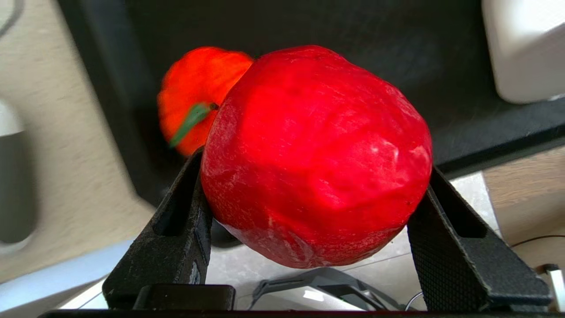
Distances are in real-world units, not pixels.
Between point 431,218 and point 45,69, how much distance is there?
1.156 feet

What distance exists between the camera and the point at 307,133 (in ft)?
0.230

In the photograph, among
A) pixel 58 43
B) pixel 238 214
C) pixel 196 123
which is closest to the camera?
pixel 238 214

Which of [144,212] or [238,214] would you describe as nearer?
[238,214]

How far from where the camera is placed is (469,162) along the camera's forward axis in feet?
0.685

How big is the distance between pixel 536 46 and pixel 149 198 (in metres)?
0.283

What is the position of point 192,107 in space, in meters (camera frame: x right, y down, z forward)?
(-0.062, -0.037, 0.190)

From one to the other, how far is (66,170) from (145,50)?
0.145m

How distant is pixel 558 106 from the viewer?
0.641 feet

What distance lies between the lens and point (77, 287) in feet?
0.953

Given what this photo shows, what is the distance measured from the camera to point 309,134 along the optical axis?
0.070 m

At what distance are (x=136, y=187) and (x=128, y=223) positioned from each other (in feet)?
0.199

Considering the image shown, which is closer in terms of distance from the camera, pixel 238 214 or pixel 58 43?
pixel 238 214

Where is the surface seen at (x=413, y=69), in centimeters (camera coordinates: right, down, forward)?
(9.9, -7.0, 21.4)

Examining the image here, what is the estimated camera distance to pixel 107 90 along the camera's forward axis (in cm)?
23.7

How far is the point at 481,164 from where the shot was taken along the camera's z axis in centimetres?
20.5

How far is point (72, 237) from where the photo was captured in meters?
0.286
